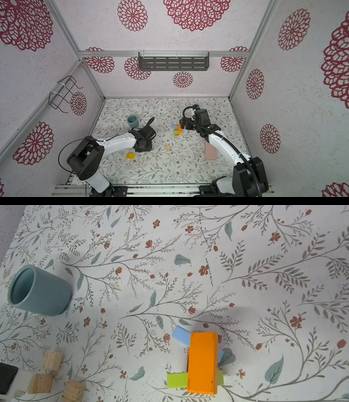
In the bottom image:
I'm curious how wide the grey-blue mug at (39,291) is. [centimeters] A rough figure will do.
7

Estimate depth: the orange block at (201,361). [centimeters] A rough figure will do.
21

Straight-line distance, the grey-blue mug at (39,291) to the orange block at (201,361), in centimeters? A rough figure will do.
32

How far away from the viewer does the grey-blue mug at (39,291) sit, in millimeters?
357

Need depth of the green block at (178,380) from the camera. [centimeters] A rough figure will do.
23

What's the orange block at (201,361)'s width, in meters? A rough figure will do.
0.03

